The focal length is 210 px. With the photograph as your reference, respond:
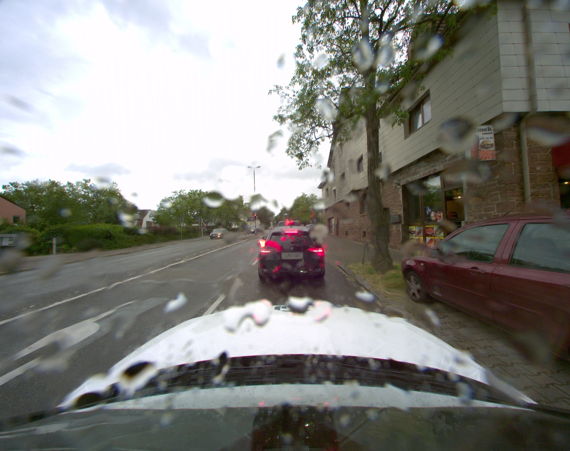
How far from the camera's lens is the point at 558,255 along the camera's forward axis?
2.16 metres

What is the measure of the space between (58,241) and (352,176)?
75.5ft

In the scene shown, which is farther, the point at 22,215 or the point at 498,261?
the point at 22,215

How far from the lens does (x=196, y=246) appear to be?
57.0 feet

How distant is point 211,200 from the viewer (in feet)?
191

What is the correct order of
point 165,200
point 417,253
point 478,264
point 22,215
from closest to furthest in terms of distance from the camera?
point 478,264, point 417,253, point 22,215, point 165,200

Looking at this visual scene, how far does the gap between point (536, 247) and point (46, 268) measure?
16029mm

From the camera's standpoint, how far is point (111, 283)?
5.88 m

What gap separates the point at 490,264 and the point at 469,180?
16.8 feet

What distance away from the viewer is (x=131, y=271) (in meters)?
7.44

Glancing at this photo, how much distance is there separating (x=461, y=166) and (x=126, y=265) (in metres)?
12.9

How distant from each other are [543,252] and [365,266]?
448 cm

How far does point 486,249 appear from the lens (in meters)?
2.52

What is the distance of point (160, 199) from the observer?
174ft

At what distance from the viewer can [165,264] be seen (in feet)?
28.5

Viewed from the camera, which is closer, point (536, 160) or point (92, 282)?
point (536, 160)

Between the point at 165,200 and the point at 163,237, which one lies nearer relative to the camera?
the point at 163,237

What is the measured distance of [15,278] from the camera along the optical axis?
7.45 metres

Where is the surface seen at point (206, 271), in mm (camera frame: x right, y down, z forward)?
(-2807, 1573, 7238)

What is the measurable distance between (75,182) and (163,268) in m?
61.4

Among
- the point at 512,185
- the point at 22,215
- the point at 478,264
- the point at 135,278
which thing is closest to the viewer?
the point at 478,264

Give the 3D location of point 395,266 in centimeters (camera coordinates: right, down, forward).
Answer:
(284, 111, 572)

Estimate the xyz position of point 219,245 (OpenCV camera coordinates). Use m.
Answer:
(-5.59, 1.66, 17.23)
